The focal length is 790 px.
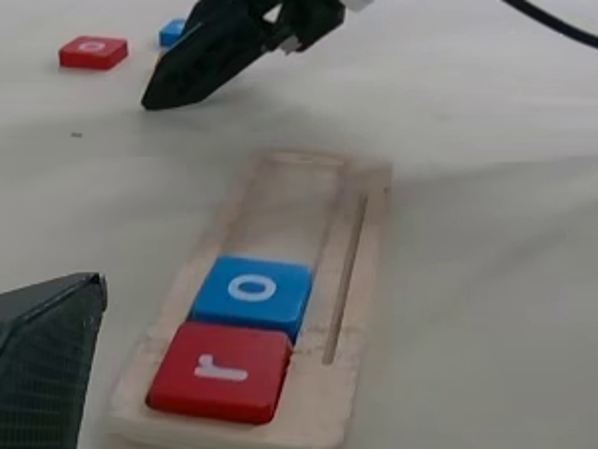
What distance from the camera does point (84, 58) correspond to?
1.609ft

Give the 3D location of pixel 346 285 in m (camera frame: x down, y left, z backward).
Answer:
(0.022, -0.018, -0.279)

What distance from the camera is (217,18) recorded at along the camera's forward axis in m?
0.397

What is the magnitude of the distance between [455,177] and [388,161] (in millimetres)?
33

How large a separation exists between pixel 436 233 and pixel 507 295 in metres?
0.047

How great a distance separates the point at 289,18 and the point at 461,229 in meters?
0.144

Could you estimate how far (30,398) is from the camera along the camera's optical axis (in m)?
0.077

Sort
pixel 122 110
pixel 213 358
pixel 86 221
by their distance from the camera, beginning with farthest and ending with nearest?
1. pixel 122 110
2. pixel 86 221
3. pixel 213 358

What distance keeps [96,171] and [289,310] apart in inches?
6.24

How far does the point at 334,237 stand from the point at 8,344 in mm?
242

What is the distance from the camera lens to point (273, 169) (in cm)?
36.8

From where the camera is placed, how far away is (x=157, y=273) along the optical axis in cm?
29.5

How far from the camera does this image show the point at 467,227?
326mm

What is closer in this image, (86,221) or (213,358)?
(213,358)

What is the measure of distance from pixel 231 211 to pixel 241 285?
71mm

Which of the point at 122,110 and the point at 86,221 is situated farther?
the point at 122,110

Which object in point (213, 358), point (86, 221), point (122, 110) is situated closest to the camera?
point (213, 358)

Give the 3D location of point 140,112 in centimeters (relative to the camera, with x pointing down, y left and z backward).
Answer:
(-6.1, 8.6, -43.4)

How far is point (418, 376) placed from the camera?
0.802 feet

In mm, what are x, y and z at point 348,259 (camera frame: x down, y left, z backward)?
(13, -19, -297)

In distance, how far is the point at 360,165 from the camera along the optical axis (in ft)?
1.225

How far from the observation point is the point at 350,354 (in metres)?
0.243
